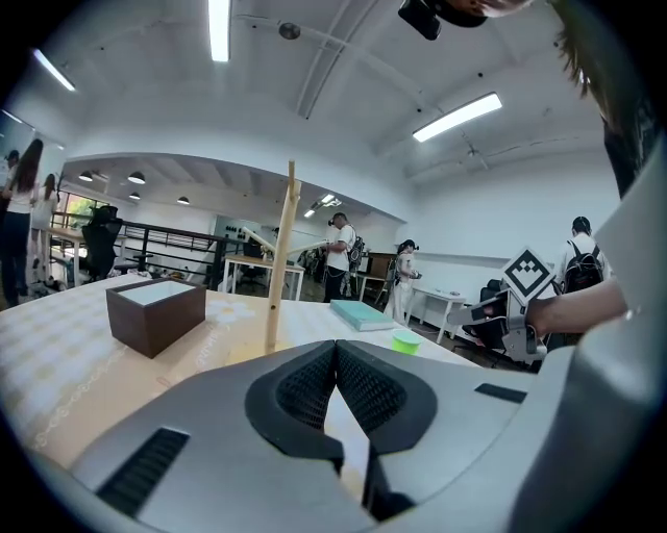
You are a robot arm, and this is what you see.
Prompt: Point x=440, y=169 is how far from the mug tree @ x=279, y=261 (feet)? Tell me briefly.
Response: Looks like 12.7 ft.

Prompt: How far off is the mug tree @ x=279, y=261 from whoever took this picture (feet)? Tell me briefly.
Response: Approximately 0.8 ft.

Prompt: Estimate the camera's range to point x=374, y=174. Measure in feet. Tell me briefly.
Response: Its depth is about 9.6 ft.

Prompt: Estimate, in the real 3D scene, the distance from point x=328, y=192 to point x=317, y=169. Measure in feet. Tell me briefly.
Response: roughly 1.5 ft

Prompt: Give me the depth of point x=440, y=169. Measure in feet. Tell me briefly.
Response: It's 8.5 ft away.

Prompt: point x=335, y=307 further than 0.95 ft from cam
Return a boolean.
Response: True

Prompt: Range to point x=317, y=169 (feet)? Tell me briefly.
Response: I'd estimate 8.1 ft.

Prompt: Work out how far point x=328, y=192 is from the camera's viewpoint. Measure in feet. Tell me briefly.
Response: I'd estimate 8.9 ft.

